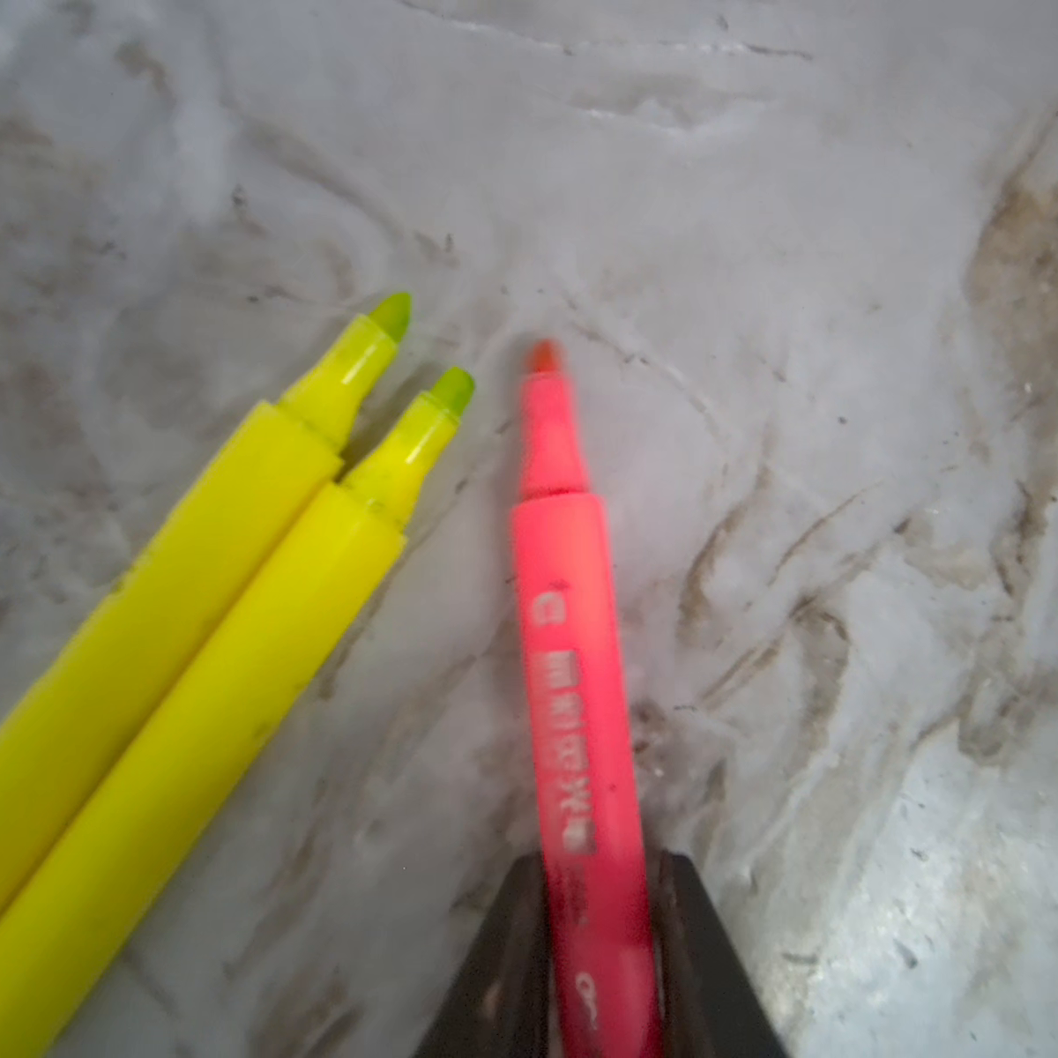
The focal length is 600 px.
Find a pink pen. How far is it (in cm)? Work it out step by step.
Location: (568, 607)
Edges: (530, 706), (624, 696)
Apparent size = √((624 − 530)² + (706 − 696)²) = 95 px
Physical size ≈ 1.4 cm
Distance from the camera = focal length × physical size / apparent size = 600 × 1.4 / 95 = 8.8 cm
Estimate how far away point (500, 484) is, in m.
0.10
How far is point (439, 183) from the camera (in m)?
0.11
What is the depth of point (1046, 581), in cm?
10.7
